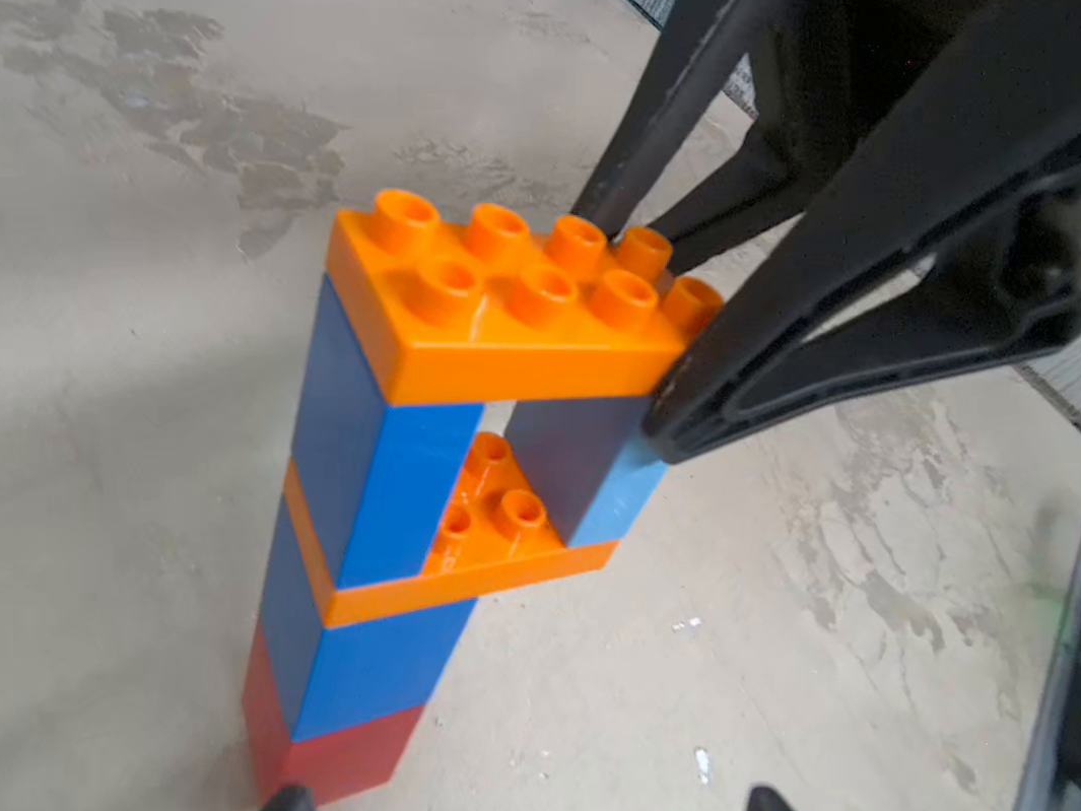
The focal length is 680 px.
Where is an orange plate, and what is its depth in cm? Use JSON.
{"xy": [480, 317], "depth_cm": 9.3}
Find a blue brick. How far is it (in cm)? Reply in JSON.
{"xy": [379, 461], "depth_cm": 9.4}
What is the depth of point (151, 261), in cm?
25.9
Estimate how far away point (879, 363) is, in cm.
11.7
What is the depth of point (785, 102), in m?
0.134
